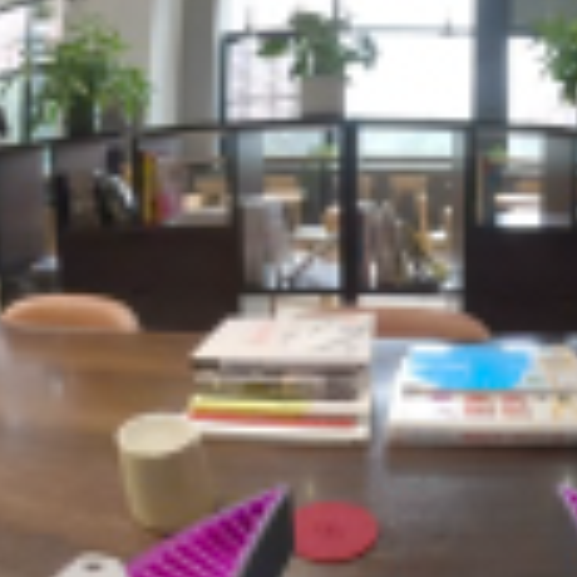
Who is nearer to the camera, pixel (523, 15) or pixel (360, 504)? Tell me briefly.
Pixel (360, 504), I think.

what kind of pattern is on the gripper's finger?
it has dark stripes or ridges running across it.

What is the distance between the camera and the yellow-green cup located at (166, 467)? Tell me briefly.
47.3 centimeters, roughly.

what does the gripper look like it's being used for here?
it seems to be getting ready to handle something on the tabletop, maybe to move the cup or the coaster.

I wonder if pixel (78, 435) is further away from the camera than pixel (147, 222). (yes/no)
no

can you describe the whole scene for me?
a wooden table holds a pale yellowish cup, a flat red disc and some stacked books, with part of a purple gripper in the foreground. behind it are a couple of tan chairs and a dark shelving divider with plants on top. bright windows fill the background.

